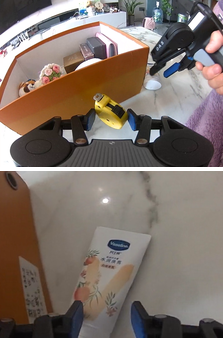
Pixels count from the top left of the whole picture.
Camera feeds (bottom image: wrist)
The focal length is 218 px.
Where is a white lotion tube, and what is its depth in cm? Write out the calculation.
Pixel: (108, 274)
Endpoints: (79, 276), (126, 295)
Apparent size = sqrt((126 - 79)^2 + (295 - 276)^2) = 51 px
Physical size ≈ 4.5 cm
Distance = focal length * physical size / apparent size = 218 * 4.5 / 51 = 19.2 cm
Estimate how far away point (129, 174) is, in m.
0.244
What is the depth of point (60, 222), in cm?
24.5
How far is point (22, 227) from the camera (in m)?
0.218
